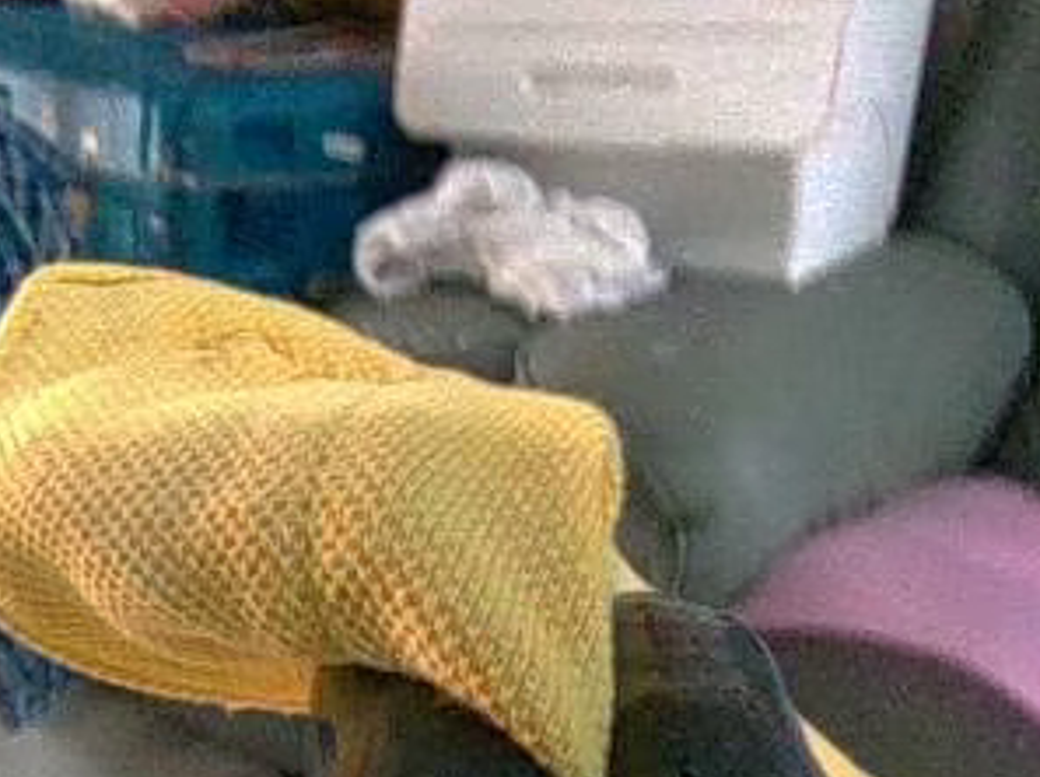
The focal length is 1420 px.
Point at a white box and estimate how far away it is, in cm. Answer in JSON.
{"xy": [702, 57], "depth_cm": 102.0}
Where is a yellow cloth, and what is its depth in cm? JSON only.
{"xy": [211, 495], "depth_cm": 8.3}
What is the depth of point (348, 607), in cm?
7.5
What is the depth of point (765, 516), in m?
0.960
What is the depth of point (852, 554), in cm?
97.7
